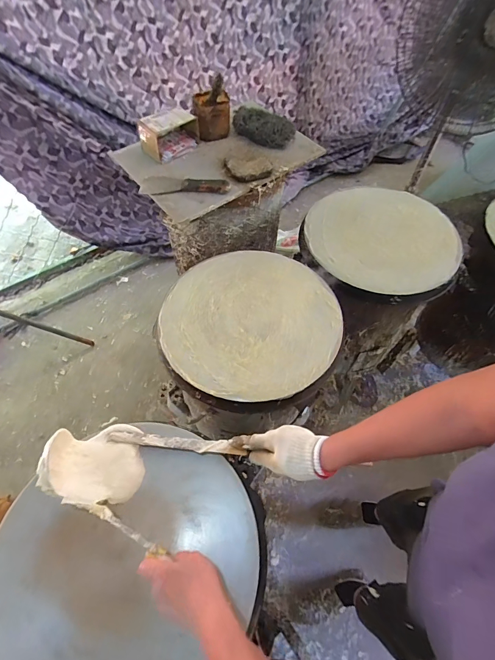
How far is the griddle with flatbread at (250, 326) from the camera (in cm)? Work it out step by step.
Opposite edges: (157, 326), (343, 326)
Real size ≈ 40.5 cm
Apparent size = 343 - 157 = 186 px
Focal length ≈ 340 px
Depth = focal length · real size / apparent size = 340 · 40.5 / 186 = 74.0 cm
